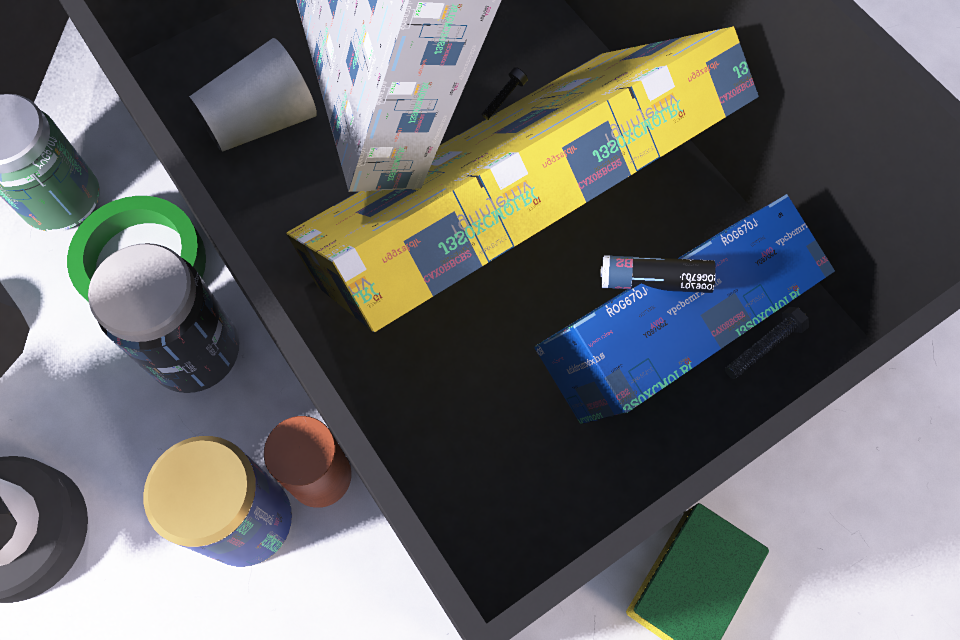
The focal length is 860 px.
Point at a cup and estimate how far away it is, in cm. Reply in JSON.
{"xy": [254, 98], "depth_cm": 68.0}
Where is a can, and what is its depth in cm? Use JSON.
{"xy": [217, 502], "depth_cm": 50.3}
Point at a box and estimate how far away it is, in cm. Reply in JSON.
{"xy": [683, 323], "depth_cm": 54.6}
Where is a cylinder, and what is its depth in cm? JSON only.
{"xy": [307, 461], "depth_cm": 55.2}
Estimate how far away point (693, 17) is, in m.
0.646
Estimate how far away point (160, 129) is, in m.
0.483
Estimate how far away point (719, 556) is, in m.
0.577
